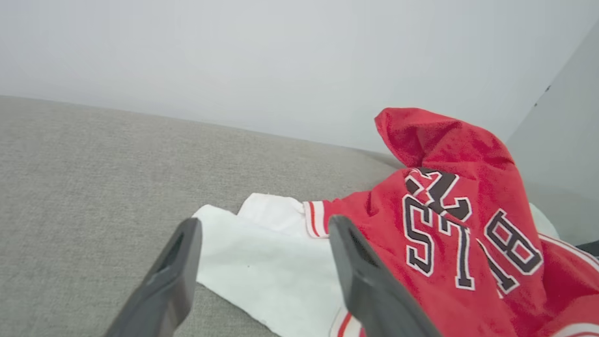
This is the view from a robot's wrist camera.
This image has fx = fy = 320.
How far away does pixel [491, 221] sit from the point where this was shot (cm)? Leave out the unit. 31.3
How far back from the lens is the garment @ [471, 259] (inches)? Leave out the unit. 10.9
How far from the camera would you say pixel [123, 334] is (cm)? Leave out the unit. 5.8
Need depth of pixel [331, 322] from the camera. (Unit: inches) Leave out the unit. 8.0
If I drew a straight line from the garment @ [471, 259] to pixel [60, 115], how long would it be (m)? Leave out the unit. 0.431
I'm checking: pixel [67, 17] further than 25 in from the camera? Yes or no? no
